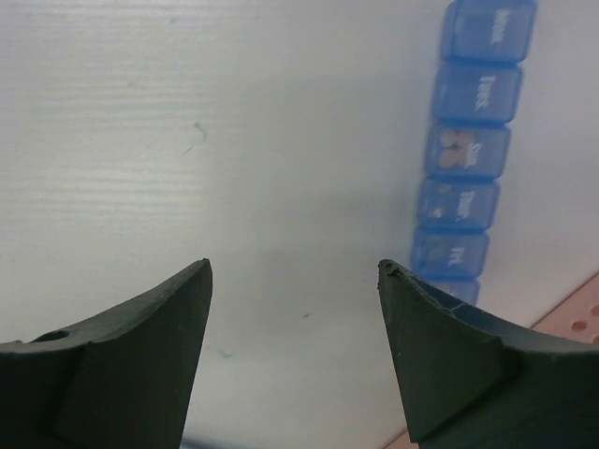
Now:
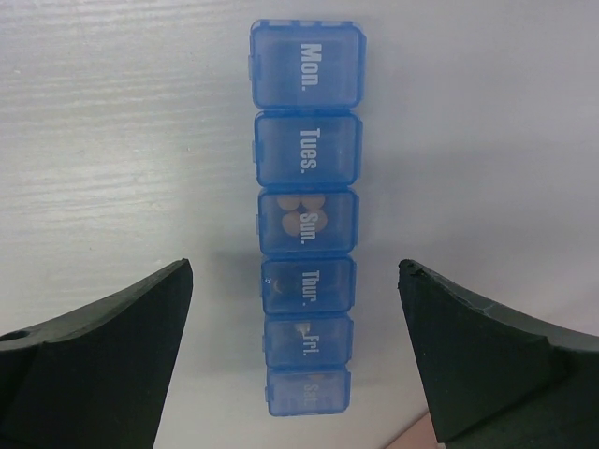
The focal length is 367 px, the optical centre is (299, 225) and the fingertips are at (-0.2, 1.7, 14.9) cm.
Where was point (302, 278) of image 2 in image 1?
[459, 197]
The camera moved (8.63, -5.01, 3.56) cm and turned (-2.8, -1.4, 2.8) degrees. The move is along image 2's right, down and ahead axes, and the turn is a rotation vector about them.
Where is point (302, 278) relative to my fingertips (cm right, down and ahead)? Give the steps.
Match in image 1: (459, 197)
Lens distortion: small
With the camera's turn undone = (459, 197) rotated by (2.8, 1.4, -2.8) degrees = (469, 170)
Disparity in x = 469 - 302 = 167 px
Pixels from centre = 469 - 299 = 170 px
Depth = (focal length * move right - pixels from centre * move ahead) / disparity = (367 * 8.63 - 170 * 3.56) / 167 = (3167.21 - 605.2) / 167 = 2562.01 / 167 = 15.3 cm
Right of the camera = (x - centre x) * depth / focal length = (302 - 299) * 15.3 / 367 = 0.1 cm
Down from the camera = (y - centre y) * depth / focal length = (278 - 225) * 15.3 / 367 = 2.2 cm
From the fingertips = (right, down, depth) - fingertips = (0.1, 2.2, 15.3) - (-0.2, 1.7, 14.9) = (0.3, 0.5, 0.4) cm
Between the fingers? yes
